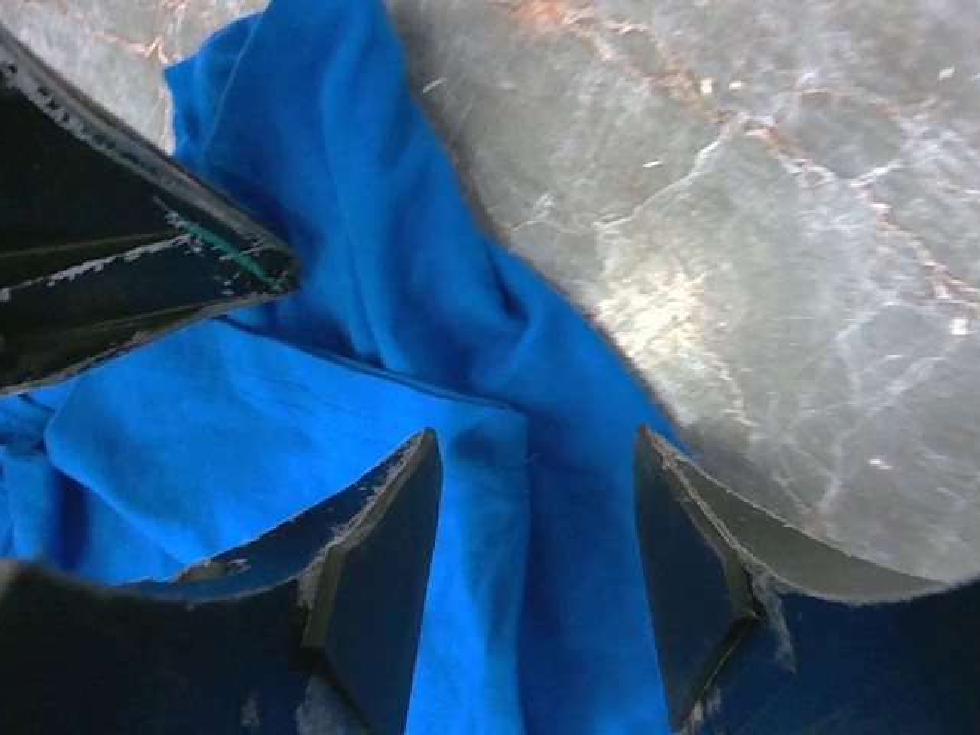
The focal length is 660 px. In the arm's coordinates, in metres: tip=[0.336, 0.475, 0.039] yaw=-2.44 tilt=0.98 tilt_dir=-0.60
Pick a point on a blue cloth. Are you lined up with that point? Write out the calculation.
Blue cloth: at (118, 473)
Spot straight below the gripper: (556, 440)
Error right in the picture ~ -0.142 m
Error up in the picture ~ -0.015 m
Picture right, in the arm's axes = (cos(yaw), sin(yaw)) = (cos(-2.44), sin(-2.44)) = (-0.764, -0.645)
Picture up, in the arm's axes = (-sin(yaw), cos(yaw)) = (0.645, -0.764)
Move = error right * picture right + error up * picture up = -0.142 * (-0.764, -0.645) + (-0.015) * (0.645, -0.764) = (0.099, 0.103) m
Goal = tip + move = (0.336, 0.475) + (0.099, 0.103) = (0.435, 0.578) m
Distance to move = sqrt(0.099**2 + 0.103**2) = 0.143 m
Lined up (within 0.02 m)? 0.143 >= 0.02, so no
